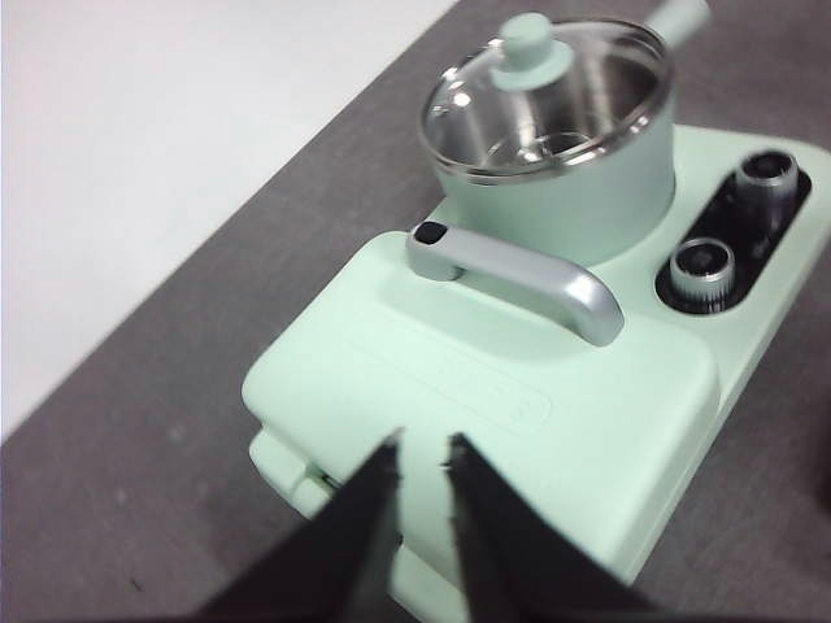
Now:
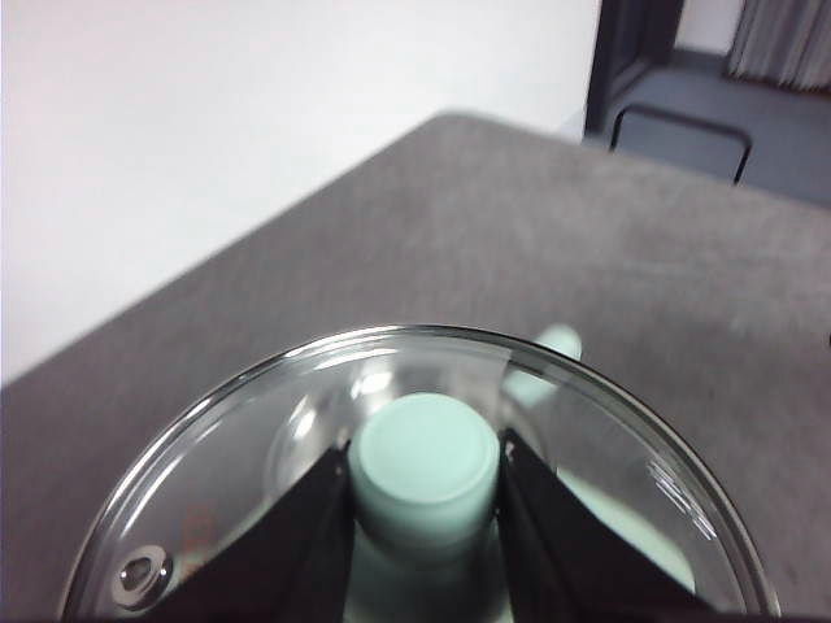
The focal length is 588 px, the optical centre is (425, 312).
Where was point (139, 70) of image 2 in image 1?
out of view
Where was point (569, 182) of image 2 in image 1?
out of view
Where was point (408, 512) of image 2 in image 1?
out of view
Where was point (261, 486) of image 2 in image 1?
out of view
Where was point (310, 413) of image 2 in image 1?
out of view
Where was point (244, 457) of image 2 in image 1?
out of view
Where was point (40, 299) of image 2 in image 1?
[247, 136]
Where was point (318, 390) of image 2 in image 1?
out of view
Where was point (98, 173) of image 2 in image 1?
[262, 19]
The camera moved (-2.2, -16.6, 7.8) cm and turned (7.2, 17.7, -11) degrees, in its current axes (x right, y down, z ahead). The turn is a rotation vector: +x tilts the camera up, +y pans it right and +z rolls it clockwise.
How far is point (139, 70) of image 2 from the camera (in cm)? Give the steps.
Match in image 1: out of view, so can't triangulate
Depth: about 53.4 cm
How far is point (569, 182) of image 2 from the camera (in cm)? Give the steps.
Match in image 1: out of view, so can't triangulate
Depth: about 78.9 cm
